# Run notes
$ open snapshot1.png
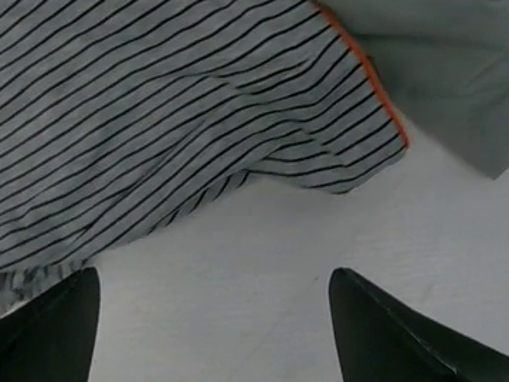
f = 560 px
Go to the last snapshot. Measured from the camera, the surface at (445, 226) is 24.5 centimeters away.
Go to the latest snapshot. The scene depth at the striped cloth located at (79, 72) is 21.9 centimeters.
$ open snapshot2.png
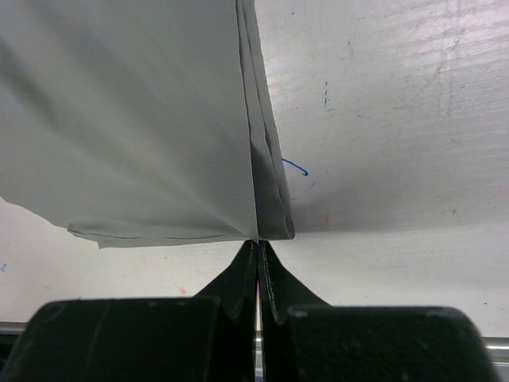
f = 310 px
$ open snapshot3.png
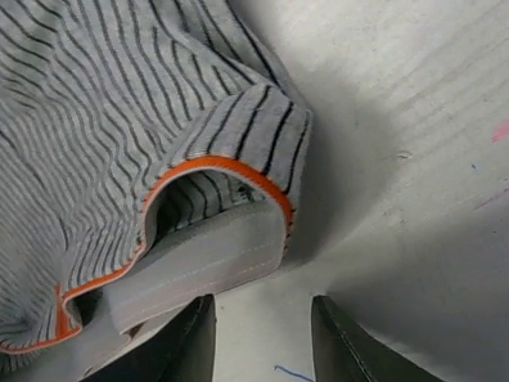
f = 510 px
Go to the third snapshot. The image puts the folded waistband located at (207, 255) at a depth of 15.2 centimeters.
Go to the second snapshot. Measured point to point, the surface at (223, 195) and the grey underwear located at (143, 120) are 4.7 centimeters apart.
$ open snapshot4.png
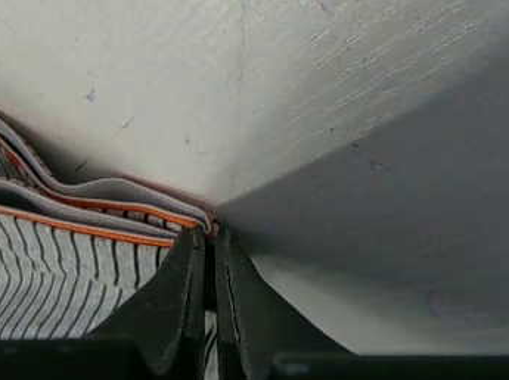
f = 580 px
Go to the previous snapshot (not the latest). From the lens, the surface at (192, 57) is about 15.2 centimeters away.
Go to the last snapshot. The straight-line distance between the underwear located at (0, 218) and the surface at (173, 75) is 7.3 centimeters.
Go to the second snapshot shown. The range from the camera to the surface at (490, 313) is 15.8 centimeters.
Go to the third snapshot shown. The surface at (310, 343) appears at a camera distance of 15.7 centimeters.
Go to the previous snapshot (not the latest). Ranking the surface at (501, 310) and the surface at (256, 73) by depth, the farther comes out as the surface at (256, 73).
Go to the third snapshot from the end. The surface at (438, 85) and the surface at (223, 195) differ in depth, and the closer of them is the surface at (438, 85).
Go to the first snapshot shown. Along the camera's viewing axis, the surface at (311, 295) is 25.3 centimeters out.
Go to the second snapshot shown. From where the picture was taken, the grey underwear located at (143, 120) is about 13.0 centimeters away.
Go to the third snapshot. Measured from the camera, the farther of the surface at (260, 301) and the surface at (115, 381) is the surface at (260, 301).
